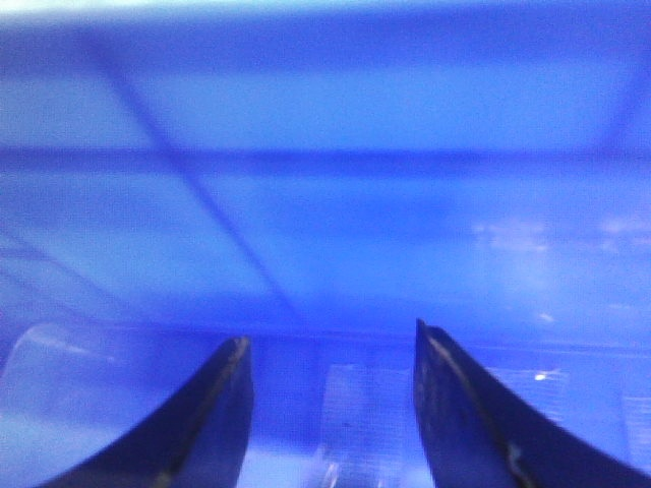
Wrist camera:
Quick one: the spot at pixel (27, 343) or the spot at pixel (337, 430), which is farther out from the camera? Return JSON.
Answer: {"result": "spot at pixel (27, 343)"}
